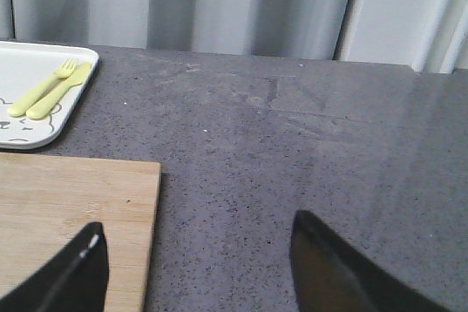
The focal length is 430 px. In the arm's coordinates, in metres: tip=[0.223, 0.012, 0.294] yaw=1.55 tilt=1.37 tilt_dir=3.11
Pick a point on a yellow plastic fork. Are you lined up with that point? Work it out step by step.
Yellow plastic fork: pixel (17, 110)
Where the gripper would land, going straight down: below the picture
Gap right in the picture ≈ -0.207 m
Gap up in the picture ≈ 0.364 m
Picture right, in the arm's axes = (cos(yaw), sin(yaw)) = (cos(1.55), sin(1.55)) = (0.021, 1.000)
Picture up, in the arm's axes = (-sin(yaw), cos(yaw)) = (-1.000, 0.021)
Move = gap right × picture right + gap up × picture up = -0.207 × (0.021, 1.000) + 0.364 × (-1.000, 0.021) = (-0.368, -0.199) m
Target = tip + move = (0.223, 0.012) + (-0.368, -0.199) = (-0.145, -0.187) m
Distance to move = √((-0.368)² + (-0.199)²) = 0.418 m
Lined up (within 0.02 m)? 0.418 ≥ 0.02, so no
